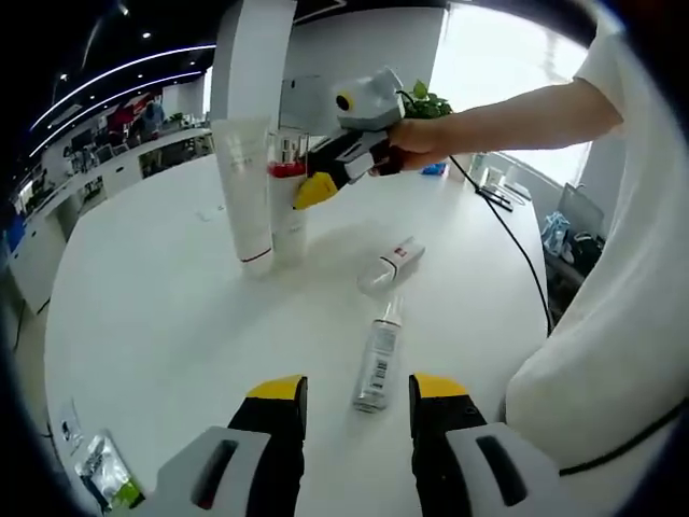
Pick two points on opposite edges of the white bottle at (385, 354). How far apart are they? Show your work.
Real size ≈ 2.8 cm
Edge pixels: (365, 349), (397, 357)
Size in the image = √((397 − 365)² + (357 − 349)²) = 33 px
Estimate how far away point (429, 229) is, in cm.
41.3
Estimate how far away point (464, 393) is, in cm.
8.4
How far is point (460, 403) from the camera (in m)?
0.077
